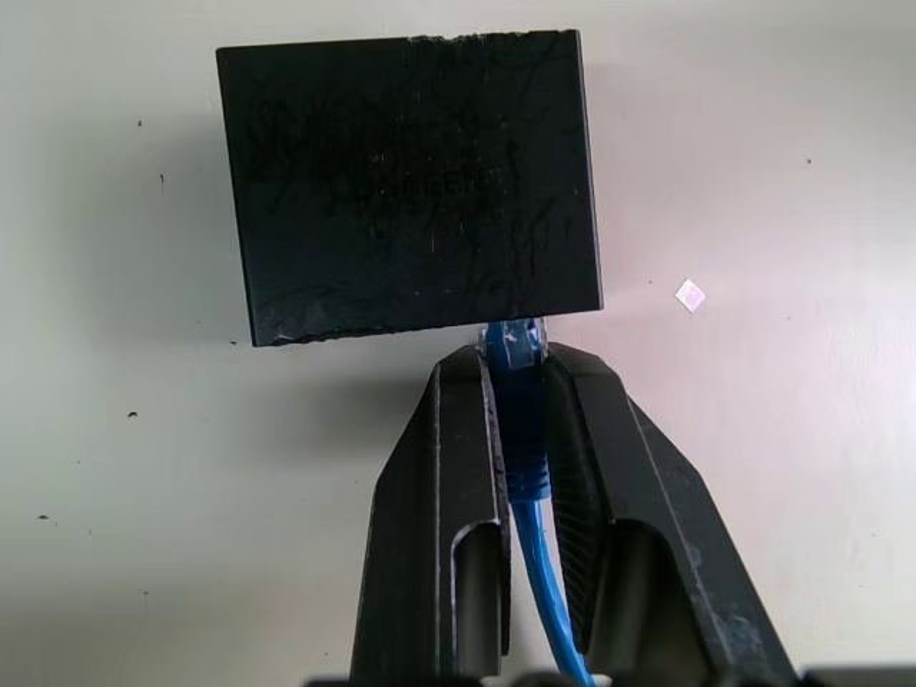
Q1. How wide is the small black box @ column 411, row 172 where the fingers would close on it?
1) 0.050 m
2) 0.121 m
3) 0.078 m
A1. 1)

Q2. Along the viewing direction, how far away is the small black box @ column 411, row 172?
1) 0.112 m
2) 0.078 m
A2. 2)

